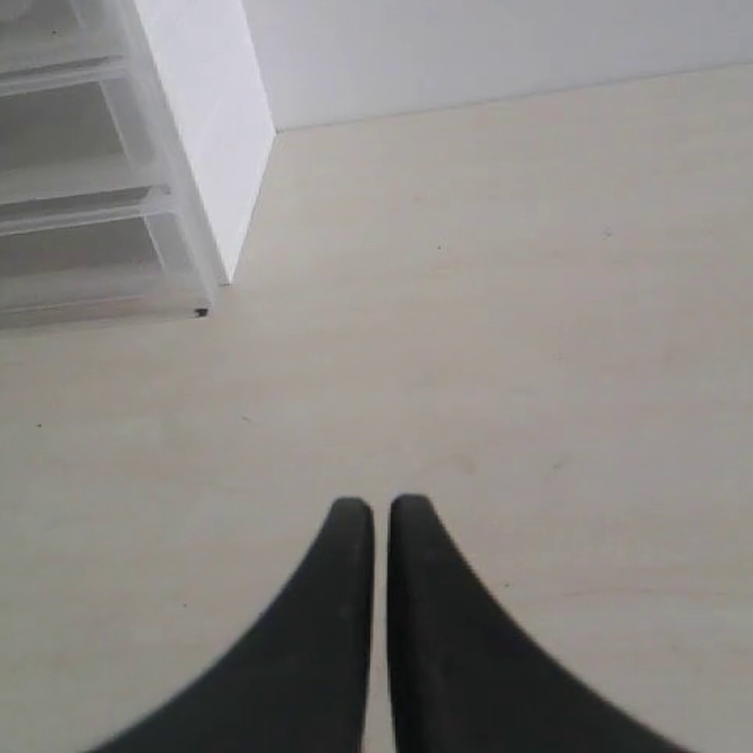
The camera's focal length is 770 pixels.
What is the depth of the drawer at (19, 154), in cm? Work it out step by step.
True size: about 6.8 cm
Opposite edges: (10, 82), (25, 200)
Size in pixels = sqrt((25 - 10)^2 + (200 - 82)^2) = 119 px
Distance = focal length * true size / size in pixels = 770 * 6.8 / 119 = 44.0 cm
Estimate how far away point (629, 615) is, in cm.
28.6
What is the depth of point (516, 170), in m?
0.578
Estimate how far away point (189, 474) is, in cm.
37.8
